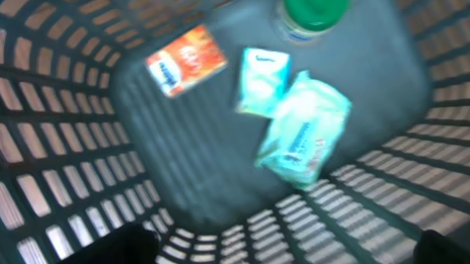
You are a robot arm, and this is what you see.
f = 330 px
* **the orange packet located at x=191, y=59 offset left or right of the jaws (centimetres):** 10 to the left
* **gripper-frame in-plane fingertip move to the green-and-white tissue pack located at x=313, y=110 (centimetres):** 3 to the right and 8 down
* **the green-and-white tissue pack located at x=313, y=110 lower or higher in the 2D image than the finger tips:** higher
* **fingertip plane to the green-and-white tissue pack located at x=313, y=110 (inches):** 11
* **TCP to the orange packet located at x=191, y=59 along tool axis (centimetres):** 28
